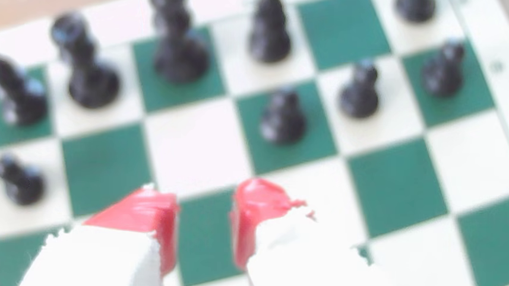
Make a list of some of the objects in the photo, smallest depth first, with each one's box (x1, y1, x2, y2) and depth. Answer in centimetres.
black chess piece: [259, 87, 307, 145], 28.8 cm
black chess piece: [422, 40, 465, 98], 28.8 cm
black chess piece: [339, 59, 379, 119], 29.0 cm
black chess piece: [50, 12, 120, 109], 30.6 cm

